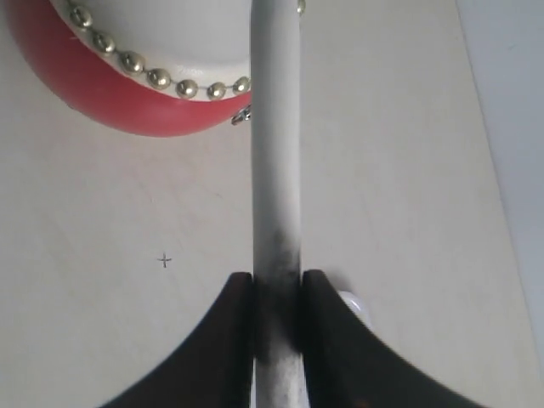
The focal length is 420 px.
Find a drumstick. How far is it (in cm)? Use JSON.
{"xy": [274, 17], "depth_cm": 9.6}
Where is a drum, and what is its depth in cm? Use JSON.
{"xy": [157, 67], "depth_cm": 16.7}
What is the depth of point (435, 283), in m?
0.42
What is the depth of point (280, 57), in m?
0.10
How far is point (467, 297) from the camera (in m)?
0.45
